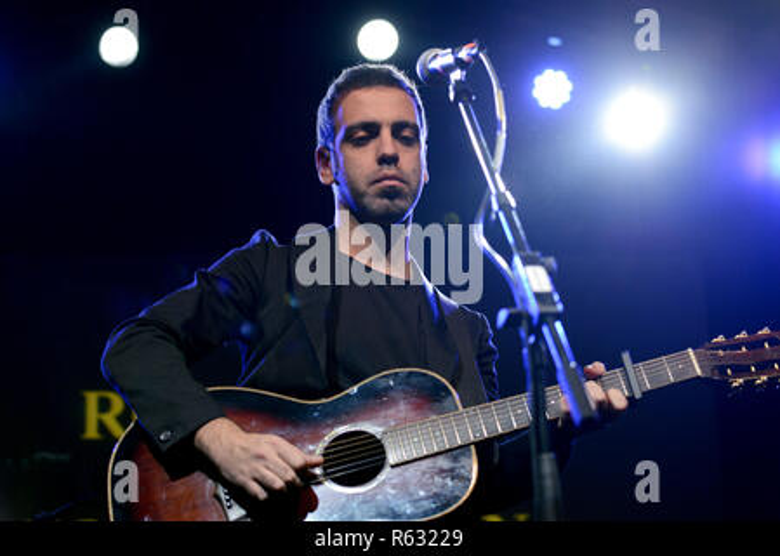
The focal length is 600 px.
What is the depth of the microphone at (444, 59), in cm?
182.4
